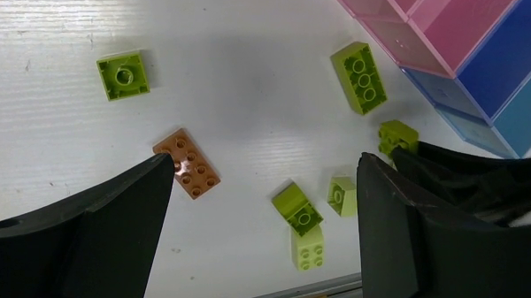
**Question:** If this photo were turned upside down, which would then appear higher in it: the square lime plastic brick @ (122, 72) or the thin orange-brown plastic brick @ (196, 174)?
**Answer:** the thin orange-brown plastic brick

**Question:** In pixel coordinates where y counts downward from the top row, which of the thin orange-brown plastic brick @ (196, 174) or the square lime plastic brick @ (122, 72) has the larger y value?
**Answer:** the thin orange-brown plastic brick

